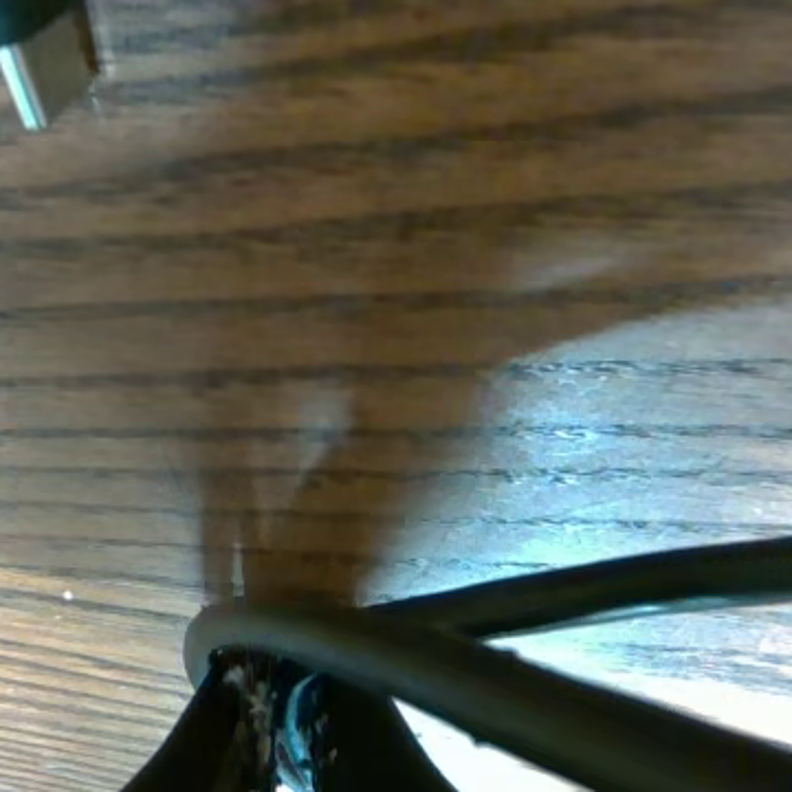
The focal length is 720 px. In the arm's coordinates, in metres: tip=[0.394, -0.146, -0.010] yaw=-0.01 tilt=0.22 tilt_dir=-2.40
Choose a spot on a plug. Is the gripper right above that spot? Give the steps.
Plug: at (38, 36)
Where the gripper would land: (296, 639)
Offset right in the picture ~ -0.018 m
Offset up in the picture ~ 0.074 m
Picture right, in the arm's axes = (cos(yaw), sin(yaw)) = (cos(-0.01), sin(-0.01)) = (1.000, -0.010)
Picture up, in the arm's axes = (-sin(yaw), cos(yaw)) = (0.010, 1.000)
Move = offset right * picture right + offset up * picture up = -0.018 * (1.000, -0.010) + 0.074 * (0.010, 1.000) = (-0.017, 0.074) m
Target = tip + move = (0.394, -0.146) + (-0.017, 0.074) = (0.377, -0.072) m
Length of the move = sqrt((-0.017)**2 + 0.074**2) = 0.076 m
Lined up (within 0.02 m)? 0.076 >= 0.02, so no
